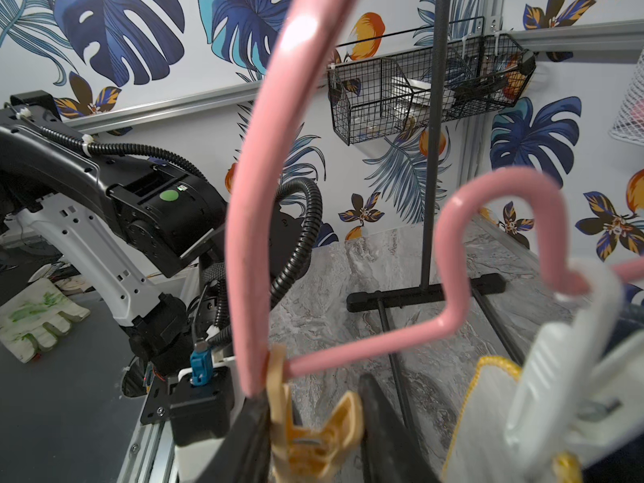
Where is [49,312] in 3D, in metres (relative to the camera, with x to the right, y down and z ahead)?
(-0.666, 0.162, 0.654)

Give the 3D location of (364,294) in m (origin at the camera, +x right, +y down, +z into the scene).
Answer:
(0.087, 0.101, 0.558)

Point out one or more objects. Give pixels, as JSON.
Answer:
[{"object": "white peg", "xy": [572, 335]}, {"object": "beige insole", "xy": [484, 409]}, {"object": "yellow peg", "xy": [312, 442]}]

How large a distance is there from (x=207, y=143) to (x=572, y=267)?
2.170 ft

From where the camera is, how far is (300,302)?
60.1 centimetres

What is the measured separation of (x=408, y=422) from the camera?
394mm

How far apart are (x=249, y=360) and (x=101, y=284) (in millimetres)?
420

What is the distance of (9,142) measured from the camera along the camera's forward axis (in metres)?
0.253

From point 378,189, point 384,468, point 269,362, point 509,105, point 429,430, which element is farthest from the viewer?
point 378,189

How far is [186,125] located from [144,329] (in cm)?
39.7

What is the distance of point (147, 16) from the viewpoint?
18.69 inches

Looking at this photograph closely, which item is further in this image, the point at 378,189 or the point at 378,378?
the point at 378,189

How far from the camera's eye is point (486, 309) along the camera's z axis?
51.6 centimetres

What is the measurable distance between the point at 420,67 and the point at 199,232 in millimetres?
582

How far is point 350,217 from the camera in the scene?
791mm

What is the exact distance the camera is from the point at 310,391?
448mm

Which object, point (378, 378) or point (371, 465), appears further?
point (378, 378)

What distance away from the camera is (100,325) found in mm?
628
